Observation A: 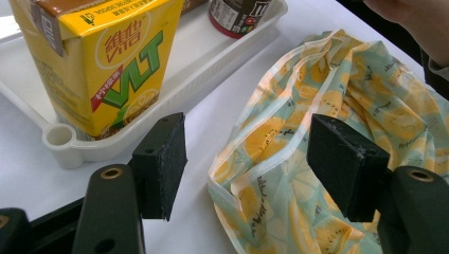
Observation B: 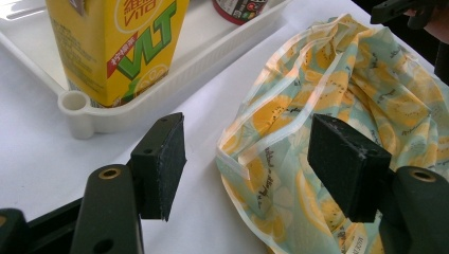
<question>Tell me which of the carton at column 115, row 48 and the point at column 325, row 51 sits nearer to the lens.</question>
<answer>carton at column 115, row 48</answer>
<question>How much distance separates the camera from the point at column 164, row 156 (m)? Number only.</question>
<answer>0.075</answer>
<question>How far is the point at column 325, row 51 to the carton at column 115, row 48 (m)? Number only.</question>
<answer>0.227</answer>
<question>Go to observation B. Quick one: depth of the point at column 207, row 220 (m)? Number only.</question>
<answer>0.168</answer>
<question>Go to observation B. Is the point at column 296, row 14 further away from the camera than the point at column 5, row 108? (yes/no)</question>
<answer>Yes</answer>
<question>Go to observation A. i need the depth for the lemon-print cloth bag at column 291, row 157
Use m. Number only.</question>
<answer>0.160</answer>
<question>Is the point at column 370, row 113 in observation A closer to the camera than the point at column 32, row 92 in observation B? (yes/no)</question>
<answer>No</answer>
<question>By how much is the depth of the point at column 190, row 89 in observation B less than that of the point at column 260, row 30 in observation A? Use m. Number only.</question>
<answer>0.050</answer>
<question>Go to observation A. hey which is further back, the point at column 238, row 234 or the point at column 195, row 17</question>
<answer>point at column 195, row 17</answer>
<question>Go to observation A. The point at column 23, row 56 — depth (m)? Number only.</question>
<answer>0.183</answer>
